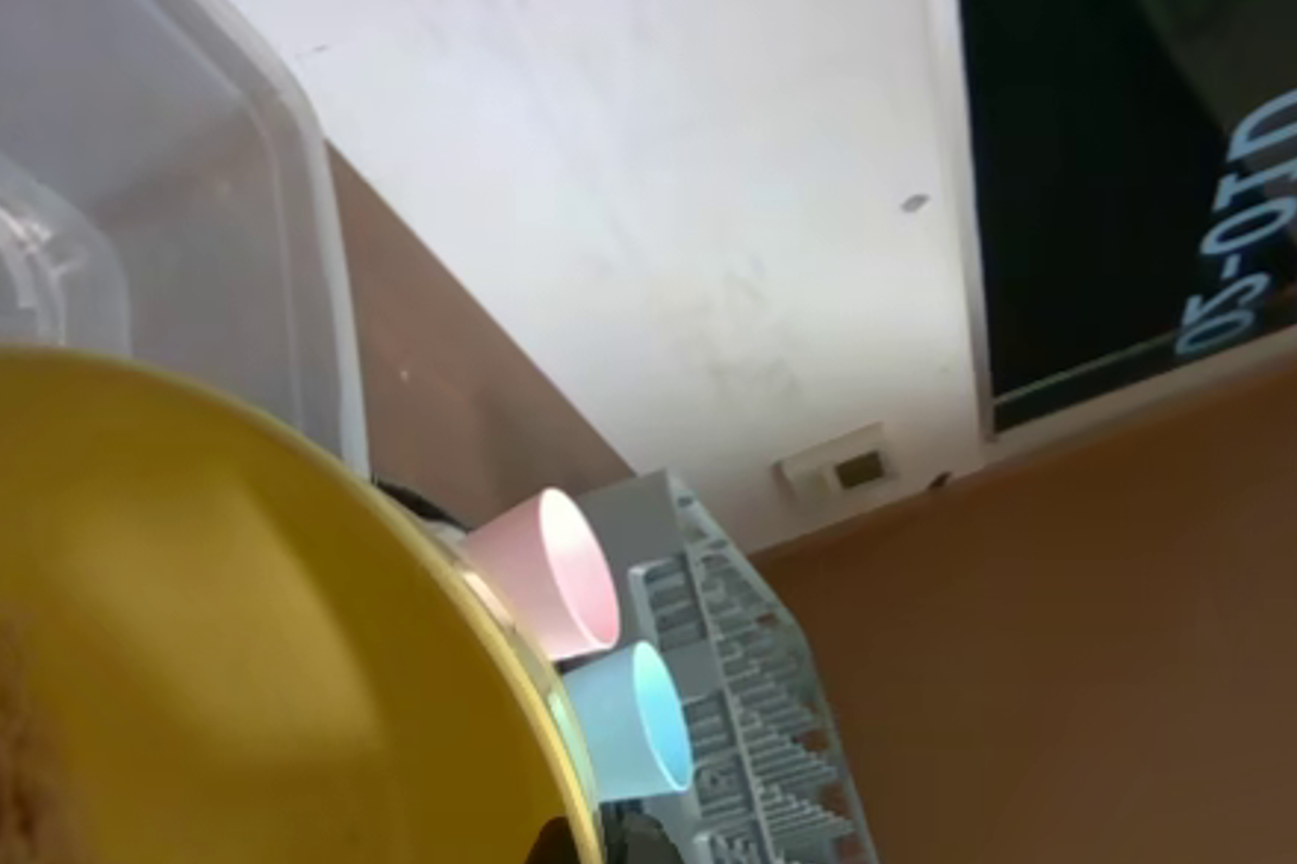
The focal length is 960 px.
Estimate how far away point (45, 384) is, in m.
0.11
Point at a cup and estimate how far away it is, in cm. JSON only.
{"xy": [535, 552], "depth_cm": 40.3}
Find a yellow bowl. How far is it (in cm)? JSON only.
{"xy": [319, 777], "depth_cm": 11.9}
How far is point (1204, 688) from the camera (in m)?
1.07
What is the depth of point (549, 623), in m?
0.41
